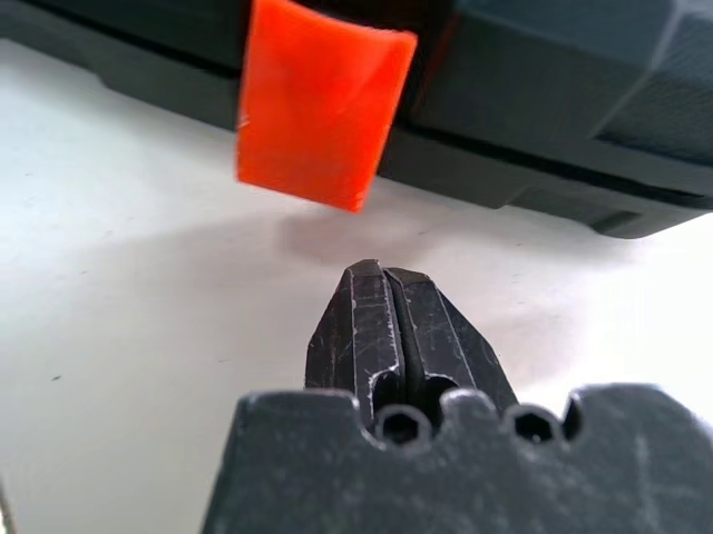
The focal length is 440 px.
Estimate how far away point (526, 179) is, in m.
0.11
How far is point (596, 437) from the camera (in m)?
0.05
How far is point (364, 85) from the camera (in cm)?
7.6
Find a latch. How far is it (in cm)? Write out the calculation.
Location: (321, 104)
Edge pixels: (240, 84), (391, 125)
Apparent size = sqrt((391 - 240)^2 + (125 - 84)^2) = 156 px
Actual size ≈ 2.8 cm
Distance from the camera = focal length * actual size / apparent size = 440 * 2.8 / 156 = 7.9 cm
